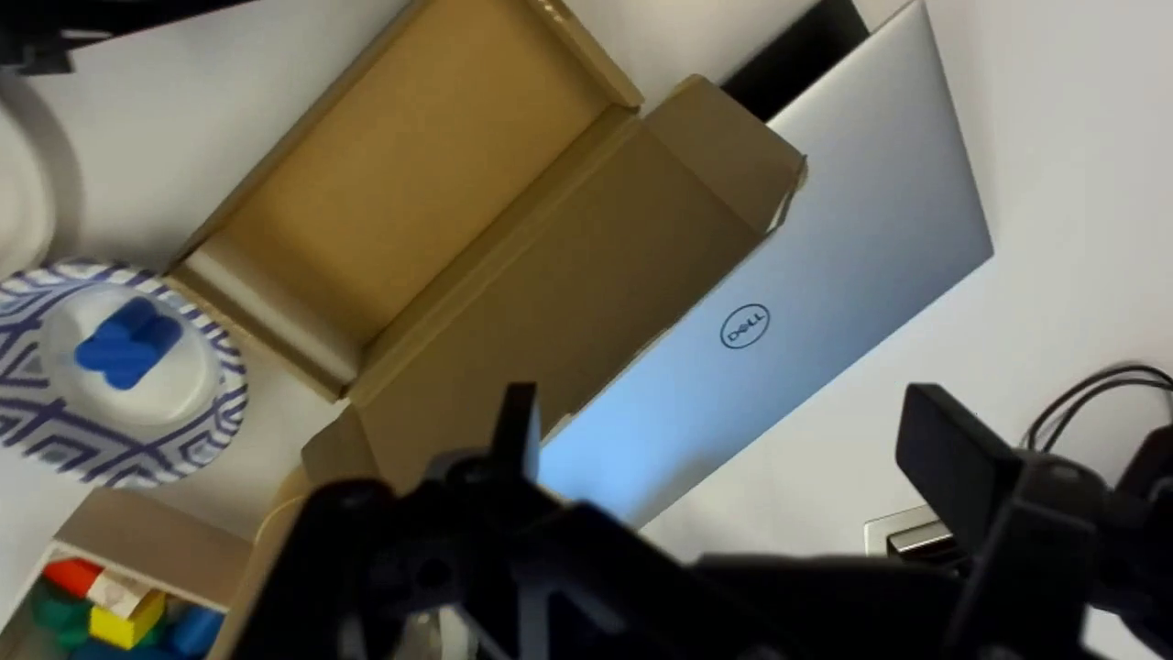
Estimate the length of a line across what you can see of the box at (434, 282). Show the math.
True size ≈ 24.8 cm
Opposite edges: (329, 396), (626, 78)
Size in pixels = sqrt((626 - 329)^2 + (396 - 78)^2) = 435 px
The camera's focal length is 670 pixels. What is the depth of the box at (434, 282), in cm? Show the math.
Depth = focal length * true size / size in pixels = 670 * 24.8 / 435 = 38.2 cm
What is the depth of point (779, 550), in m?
0.588
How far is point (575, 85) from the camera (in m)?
0.396
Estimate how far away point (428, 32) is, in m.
0.373
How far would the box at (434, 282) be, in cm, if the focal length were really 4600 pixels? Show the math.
Depth = focal length * true size / size in pixels = 4600 * 24.8 / 435 = 262.3 cm
